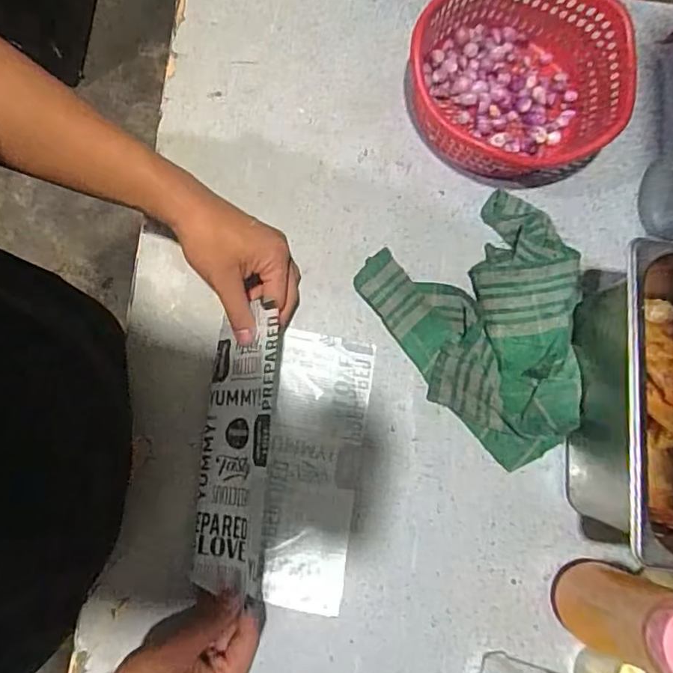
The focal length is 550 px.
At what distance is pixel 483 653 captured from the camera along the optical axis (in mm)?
557

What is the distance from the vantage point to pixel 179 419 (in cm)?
53.5

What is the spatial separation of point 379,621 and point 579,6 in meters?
0.673

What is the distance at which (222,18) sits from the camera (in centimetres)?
62.7

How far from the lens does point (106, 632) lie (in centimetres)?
50.4

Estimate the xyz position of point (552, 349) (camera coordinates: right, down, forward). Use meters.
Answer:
(0.209, 0.011, 0.584)

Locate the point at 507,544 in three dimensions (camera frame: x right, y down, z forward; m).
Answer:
(0.162, 0.206, 0.580)

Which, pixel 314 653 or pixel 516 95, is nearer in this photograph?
pixel 314 653

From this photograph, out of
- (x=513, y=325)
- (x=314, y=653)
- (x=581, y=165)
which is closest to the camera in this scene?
(x=314, y=653)

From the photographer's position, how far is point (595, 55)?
2.117ft

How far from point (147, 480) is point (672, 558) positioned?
445mm

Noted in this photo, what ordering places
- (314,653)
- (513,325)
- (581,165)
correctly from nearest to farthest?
(314,653), (513,325), (581,165)

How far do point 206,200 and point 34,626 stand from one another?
479mm

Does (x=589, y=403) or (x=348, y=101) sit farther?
(x=348, y=101)

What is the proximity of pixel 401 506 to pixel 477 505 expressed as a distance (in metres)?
0.078

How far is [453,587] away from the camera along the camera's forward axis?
0.563 meters

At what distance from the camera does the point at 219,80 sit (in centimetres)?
61.0

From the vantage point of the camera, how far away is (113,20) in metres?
1.526

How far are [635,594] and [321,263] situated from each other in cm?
39.7

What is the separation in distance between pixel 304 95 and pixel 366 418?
373mm

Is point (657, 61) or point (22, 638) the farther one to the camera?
point (657, 61)

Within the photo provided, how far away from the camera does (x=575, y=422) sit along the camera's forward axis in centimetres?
56.3

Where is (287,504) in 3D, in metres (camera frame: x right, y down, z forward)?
(-0.054, 0.166, 0.546)
